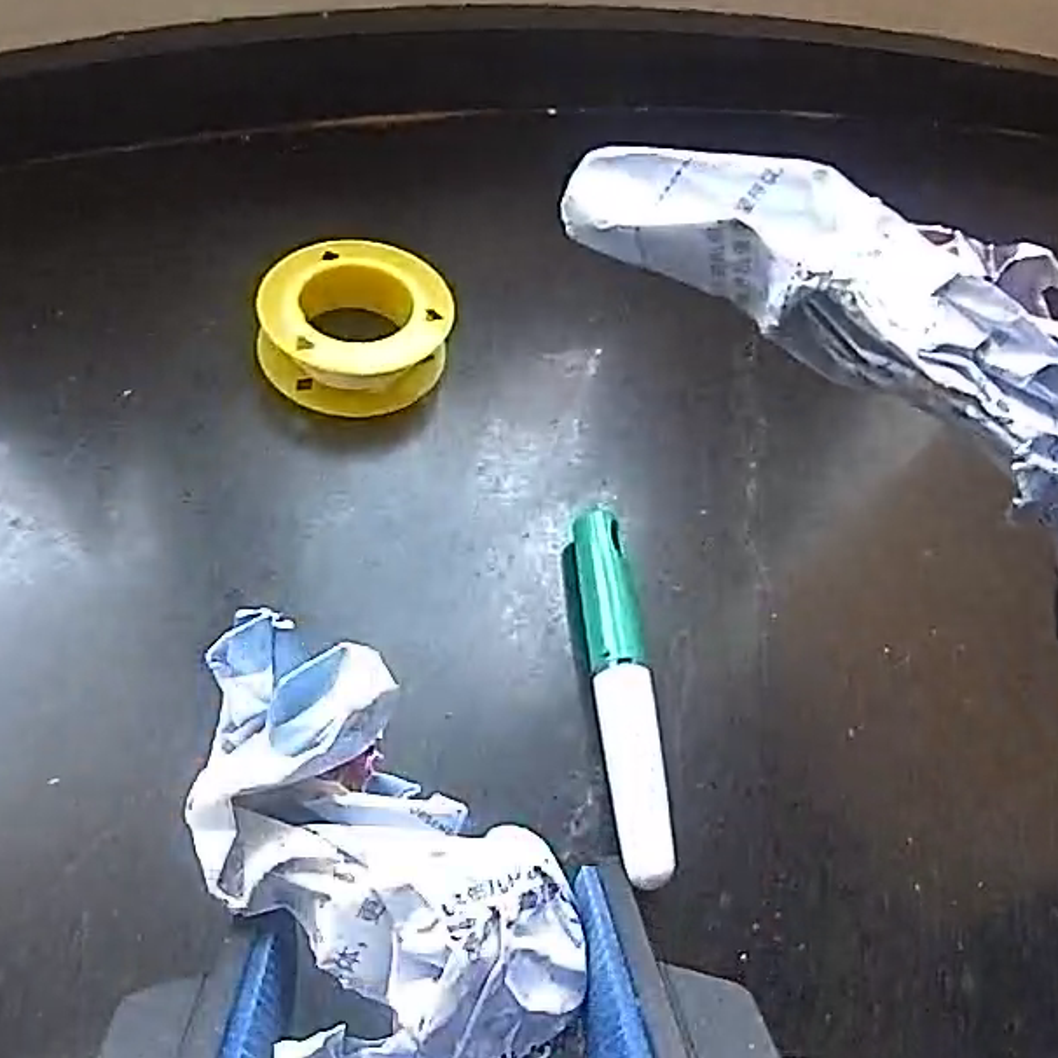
the yellow reel width estimate ... 5.4 cm.
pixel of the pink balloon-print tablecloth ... No pink balloon-print tablecloth visible.
green pen position in the image ... (620, 704)
pixel of the small wad ... (402, 983)
